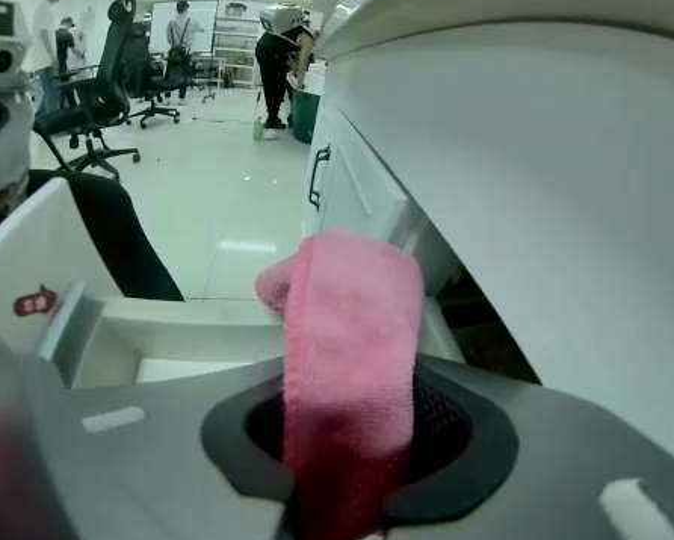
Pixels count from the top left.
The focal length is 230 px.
Prompt: How long would a straight line from the point at 484,120 to the point at 404,94 be?
[a] 0.054m
[b] 0.125m
[c] 0.190m
[d] 0.083m
Response: [d]

Prompt: Which of the point at 484,120 and the point at 238,262 is at the greater distance from the camera?
[a] the point at 484,120
[b] the point at 238,262
Response: [b]

Prompt: Compute the depth of the point at 404,94 in camera coordinates.
[a] 0.117m
[b] 0.054m
[c] 0.251m
Response: [a]

Prompt: The point at 221,295 further away than the point at 296,338?
[a] Yes
[b] No
Response: [a]

Prompt: Relative to the camera, is the point at 228,121 farther off than the point at 426,391?
[a] No
[b] Yes
Response: [b]

Prompt: How far off is the point at 228,121 from the point at 221,295?
[a] 1.637m
[b] 2.430m
[c] 3.609m
Response: [b]

